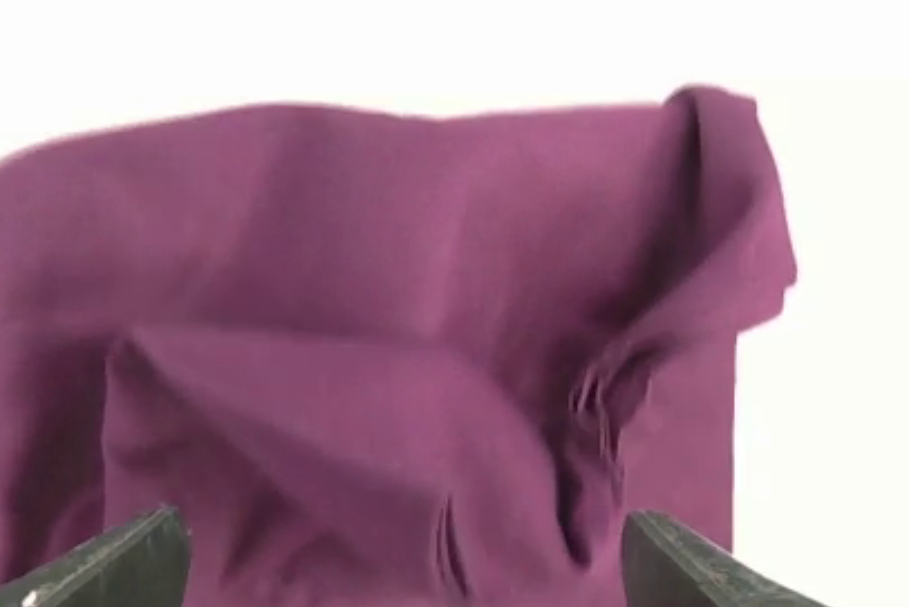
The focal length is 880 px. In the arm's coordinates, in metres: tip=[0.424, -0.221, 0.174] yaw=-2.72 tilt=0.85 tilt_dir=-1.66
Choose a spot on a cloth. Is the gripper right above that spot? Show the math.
Cloth: at (401, 352)
Where the gripper would land: (263, 453)
Gap right in the picture: about 0.051 m
Gap up in the picture: about 0.020 m
Picture right, in the arm's axes = (cos(yaw), sin(yaw)) = (cos(-2.72), sin(-2.72)) = (-0.912, -0.409)
Picture up, in the arm's axes = (-sin(yaw), cos(yaw)) = (0.409, -0.912)
Move = gap right * picture right + gap up * picture up = 0.051 * (-0.912, -0.409) + 0.020 * (0.409, -0.912) = (-0.038, -0.039) m
New position = tip + move = (0.424, -0.221) + (-0.038, -0.039) = (0.386, -0.260) m
Distance to move = sqrt((-0.038)^2 + (-0.039)^2) = 0.054 m
Lined up (within 0.02 m)? 0.054 >= 0.02, so no
